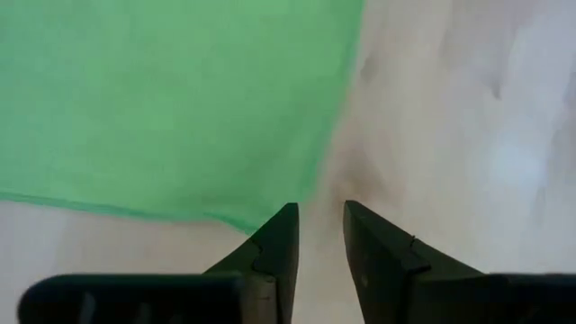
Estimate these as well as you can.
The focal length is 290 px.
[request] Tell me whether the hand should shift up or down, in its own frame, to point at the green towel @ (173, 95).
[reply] It's up.
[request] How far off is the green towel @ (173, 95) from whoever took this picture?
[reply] About 6.1 inches.
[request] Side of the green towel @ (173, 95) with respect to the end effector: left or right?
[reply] Left, no doubt.
